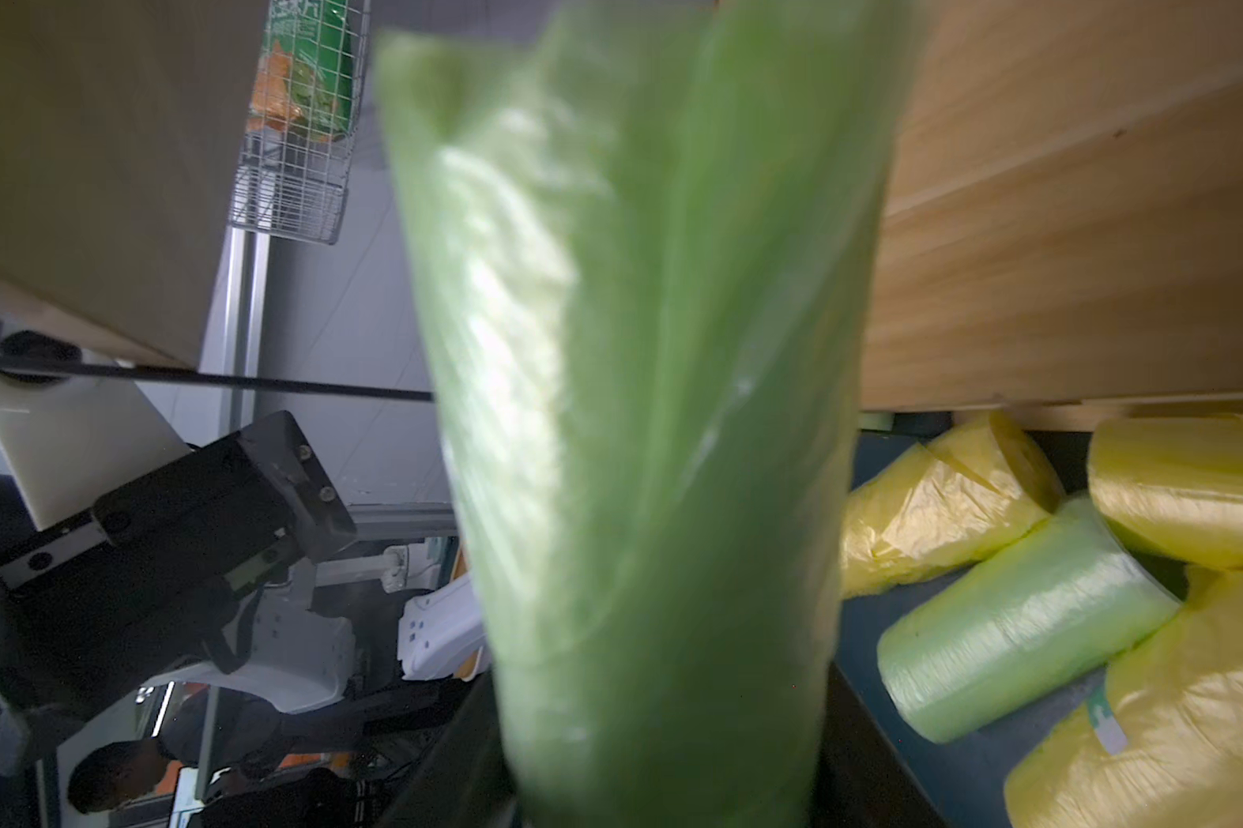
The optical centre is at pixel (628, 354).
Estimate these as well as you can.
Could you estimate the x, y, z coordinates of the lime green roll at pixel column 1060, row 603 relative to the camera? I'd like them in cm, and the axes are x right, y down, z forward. (16.7, 9.8, 21.7)
